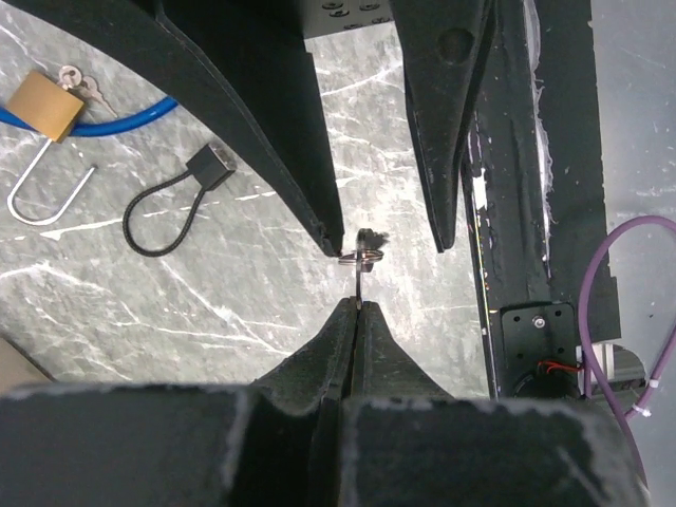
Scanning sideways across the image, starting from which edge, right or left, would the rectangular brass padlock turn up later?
right
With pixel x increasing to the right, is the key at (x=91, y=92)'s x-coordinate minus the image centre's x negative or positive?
negative
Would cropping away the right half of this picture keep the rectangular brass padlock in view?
yes
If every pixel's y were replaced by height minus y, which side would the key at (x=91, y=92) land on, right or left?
left
